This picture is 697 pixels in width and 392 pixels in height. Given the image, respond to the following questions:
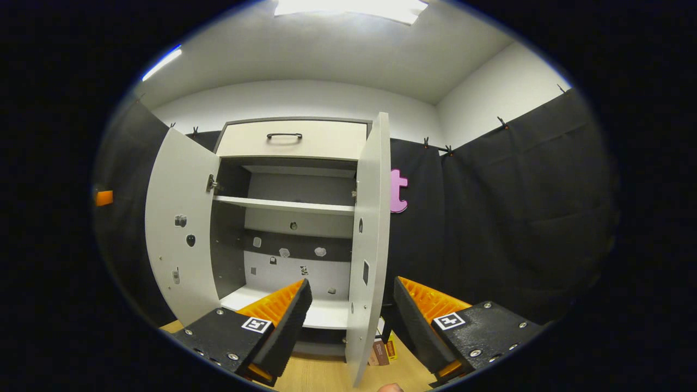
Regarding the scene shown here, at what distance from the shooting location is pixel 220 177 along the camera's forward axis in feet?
1.151

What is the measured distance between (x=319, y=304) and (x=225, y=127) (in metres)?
0.611

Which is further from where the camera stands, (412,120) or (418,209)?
(412,120)

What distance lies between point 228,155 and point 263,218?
216 millimetres

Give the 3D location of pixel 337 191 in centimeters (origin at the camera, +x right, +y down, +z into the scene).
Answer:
(-3.1, -2.6, 46.1)

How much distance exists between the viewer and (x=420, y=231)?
1.733 feet

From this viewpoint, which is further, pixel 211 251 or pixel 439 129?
pixel 439 129

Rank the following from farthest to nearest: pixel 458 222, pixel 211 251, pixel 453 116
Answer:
pixel 453 116
pixel 458 222
pixel 211 251

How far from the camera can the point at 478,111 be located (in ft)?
2.204

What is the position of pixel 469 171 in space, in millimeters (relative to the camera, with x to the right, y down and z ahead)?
(414, -111, 493)

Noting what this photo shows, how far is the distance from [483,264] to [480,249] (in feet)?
0.194

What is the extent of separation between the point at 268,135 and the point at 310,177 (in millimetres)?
174

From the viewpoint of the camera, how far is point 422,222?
1.757ft

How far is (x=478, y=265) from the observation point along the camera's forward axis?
0.392 m

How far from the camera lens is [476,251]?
0.418m

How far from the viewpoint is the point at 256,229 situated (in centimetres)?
43.2

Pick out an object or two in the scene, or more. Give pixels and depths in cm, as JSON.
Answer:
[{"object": "shoe cabinet", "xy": [294, 139], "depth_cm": 35.3}]

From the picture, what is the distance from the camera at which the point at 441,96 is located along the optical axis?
3.282 ft
